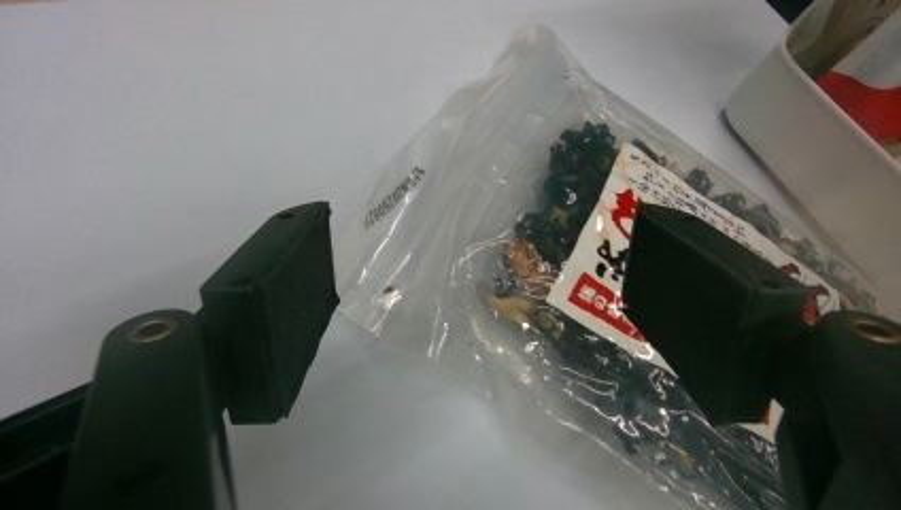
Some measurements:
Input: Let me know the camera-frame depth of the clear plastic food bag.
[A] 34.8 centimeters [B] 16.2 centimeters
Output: [B] 16.2 centimeters
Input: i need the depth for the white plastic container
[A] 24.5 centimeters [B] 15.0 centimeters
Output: [A] 24.5 centimeters
